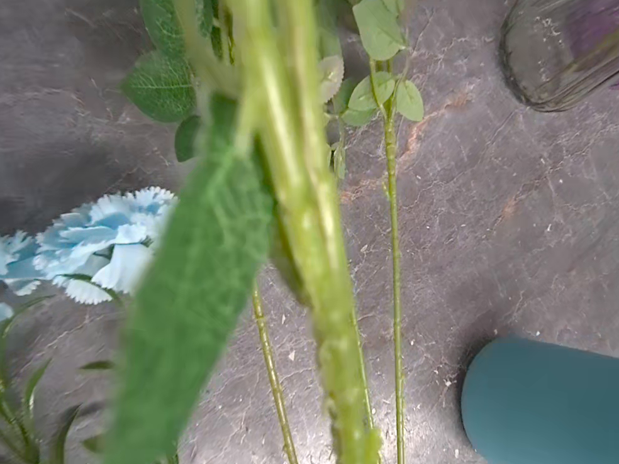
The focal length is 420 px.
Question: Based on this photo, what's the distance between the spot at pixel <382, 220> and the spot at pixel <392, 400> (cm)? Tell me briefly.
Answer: Estimated: 13.0 centimetres.

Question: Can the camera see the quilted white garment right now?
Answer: No.

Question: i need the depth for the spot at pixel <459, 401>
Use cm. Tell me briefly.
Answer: Roughly 33.3 centimetres.

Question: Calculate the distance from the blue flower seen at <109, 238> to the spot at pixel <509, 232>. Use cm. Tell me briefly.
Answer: Close to 32.1 centimetres.

